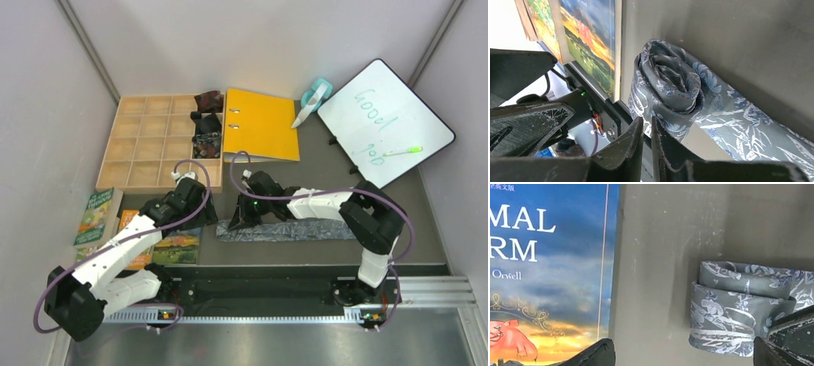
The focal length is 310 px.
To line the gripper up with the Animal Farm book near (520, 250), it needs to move 9.9 cm left.
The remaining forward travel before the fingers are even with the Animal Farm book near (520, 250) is 6.2 cm.
